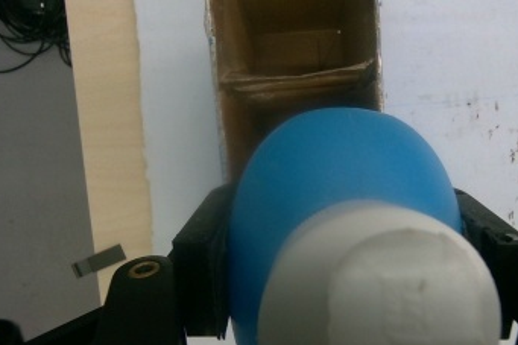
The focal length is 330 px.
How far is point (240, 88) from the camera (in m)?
0.24
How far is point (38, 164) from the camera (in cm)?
106.0
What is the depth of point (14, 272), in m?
1.08
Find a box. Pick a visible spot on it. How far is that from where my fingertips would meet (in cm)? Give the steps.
Where the fingertips would meet: at (330, 204), depth ≈ 11.4 cm
Box: at (296, 49), depth ≈ 36.7 cm
Forward = object depth - fingertip depth = 36.7 - 11.4 = 25.3 cm
Right of the fingertips ≈ -1.6 cm
Down from the fingertips ≈ -15.6 cm
Total distance = √(forward² + right² + down²) = √(25.3² + (-1.6)² + (-15.6)²) = 29.8 cm
